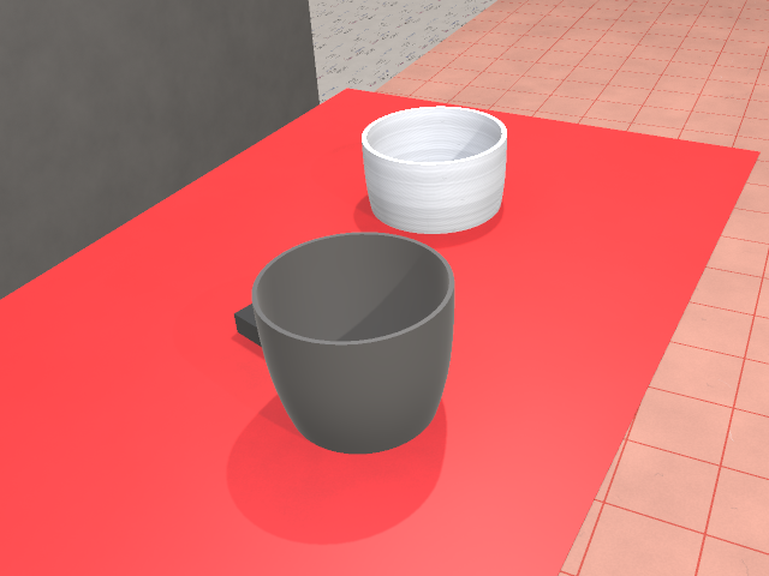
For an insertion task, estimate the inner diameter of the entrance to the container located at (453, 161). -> 8.0 centimetres.
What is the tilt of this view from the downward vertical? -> 56°.
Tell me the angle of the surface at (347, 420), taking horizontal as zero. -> 81°.
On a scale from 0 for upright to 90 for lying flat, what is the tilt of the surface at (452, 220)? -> 6°.
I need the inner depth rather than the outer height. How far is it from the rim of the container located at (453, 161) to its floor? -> 3.7 centimetres.
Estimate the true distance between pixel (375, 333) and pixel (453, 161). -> 12.2 centimetres.
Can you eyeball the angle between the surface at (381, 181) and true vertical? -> 2°.
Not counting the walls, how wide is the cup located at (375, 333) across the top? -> 7.6 centimetres.
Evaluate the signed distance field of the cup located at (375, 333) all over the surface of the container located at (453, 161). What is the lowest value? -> 10.4 centimetres.
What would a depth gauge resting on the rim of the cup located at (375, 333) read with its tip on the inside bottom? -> 5.9 centimetres.
